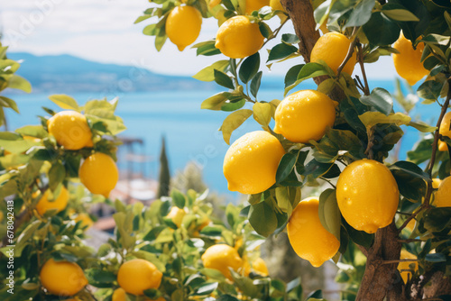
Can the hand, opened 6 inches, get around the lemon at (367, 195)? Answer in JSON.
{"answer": true}
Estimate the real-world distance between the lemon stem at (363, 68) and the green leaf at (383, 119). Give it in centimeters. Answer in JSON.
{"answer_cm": 13.6}
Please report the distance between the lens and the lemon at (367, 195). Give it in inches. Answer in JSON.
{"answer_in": 27.0}
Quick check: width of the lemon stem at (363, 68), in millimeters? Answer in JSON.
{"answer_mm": 5}
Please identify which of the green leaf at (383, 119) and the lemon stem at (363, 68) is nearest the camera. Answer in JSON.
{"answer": "green leaf"}
